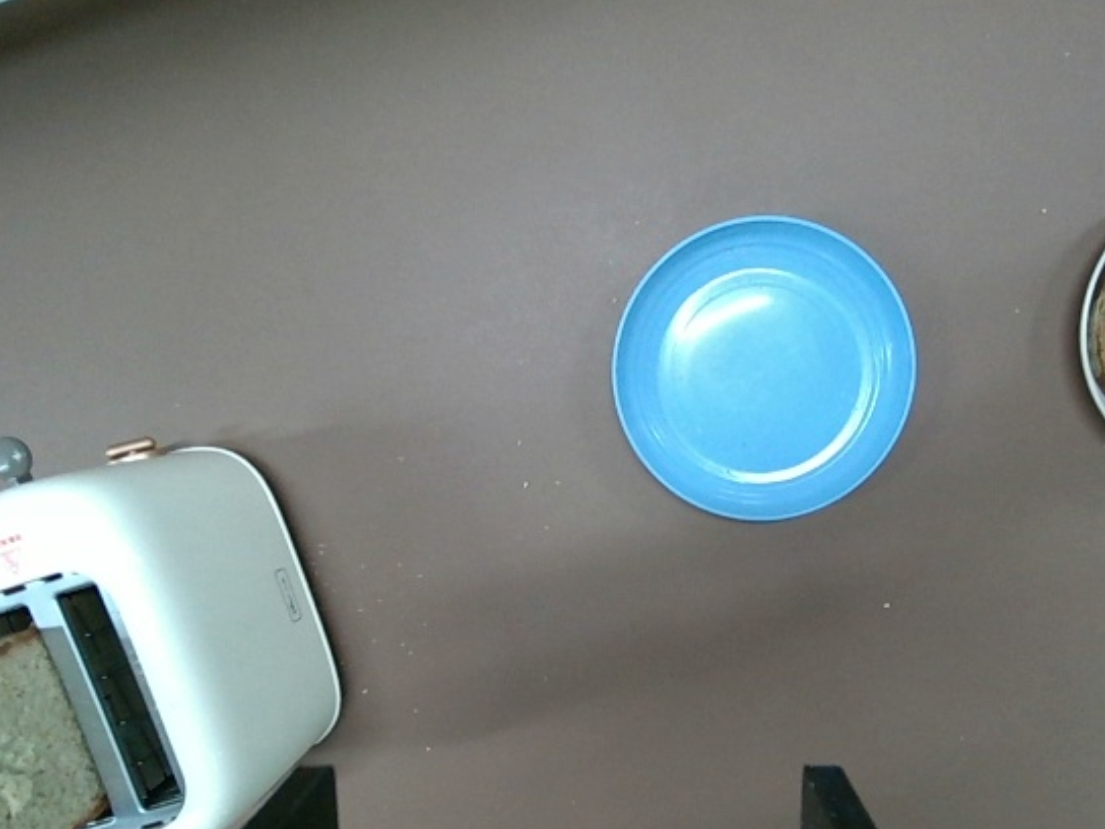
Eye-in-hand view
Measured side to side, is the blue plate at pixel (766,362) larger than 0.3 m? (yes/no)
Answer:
no
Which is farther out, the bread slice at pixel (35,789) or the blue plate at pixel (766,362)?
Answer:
the blue plate
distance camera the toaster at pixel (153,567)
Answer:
0.420 m
